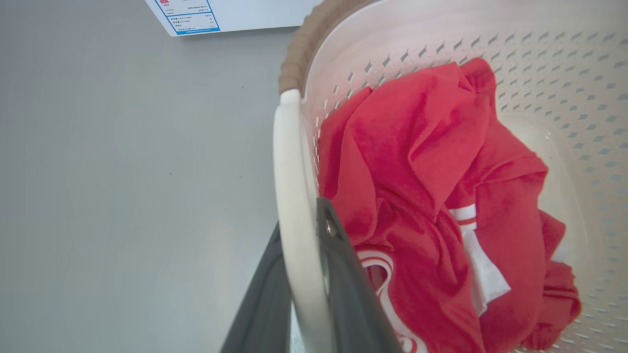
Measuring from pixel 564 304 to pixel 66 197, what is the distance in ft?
1.37

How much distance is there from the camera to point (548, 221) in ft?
0.52

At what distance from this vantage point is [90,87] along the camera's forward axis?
24.3cm

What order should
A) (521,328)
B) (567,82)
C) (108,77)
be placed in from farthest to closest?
(108,77) → (567,82) → (521,328)

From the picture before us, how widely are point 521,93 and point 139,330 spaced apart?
1.265 feet

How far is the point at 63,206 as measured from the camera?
222mm

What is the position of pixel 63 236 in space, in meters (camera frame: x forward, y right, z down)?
(0.217, -0.238, 0.064)

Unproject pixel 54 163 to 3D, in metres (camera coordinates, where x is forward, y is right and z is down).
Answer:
(0.230, -0.260, -0.007)

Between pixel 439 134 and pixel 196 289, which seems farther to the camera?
pixel 196 289

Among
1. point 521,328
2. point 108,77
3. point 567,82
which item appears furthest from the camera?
point 108,77

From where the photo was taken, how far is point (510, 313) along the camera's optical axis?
0.14 metres

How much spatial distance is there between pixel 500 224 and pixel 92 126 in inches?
14.17

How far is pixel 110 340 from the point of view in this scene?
20.2cm

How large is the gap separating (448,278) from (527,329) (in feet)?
0.17

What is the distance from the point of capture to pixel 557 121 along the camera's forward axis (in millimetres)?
205

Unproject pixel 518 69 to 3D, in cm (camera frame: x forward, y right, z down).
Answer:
(17.3, 15.3, -7.5)

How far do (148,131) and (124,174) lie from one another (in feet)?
0.16

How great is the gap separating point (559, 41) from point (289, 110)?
0.20 metres

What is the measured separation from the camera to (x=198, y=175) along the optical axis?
0.750 feet

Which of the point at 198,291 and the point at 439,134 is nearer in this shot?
the point at 439,134

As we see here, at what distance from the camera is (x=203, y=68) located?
24.5 centimetres

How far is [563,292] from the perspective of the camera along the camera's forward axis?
0.493 feet

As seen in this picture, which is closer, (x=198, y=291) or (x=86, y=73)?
(x=198, y=291)
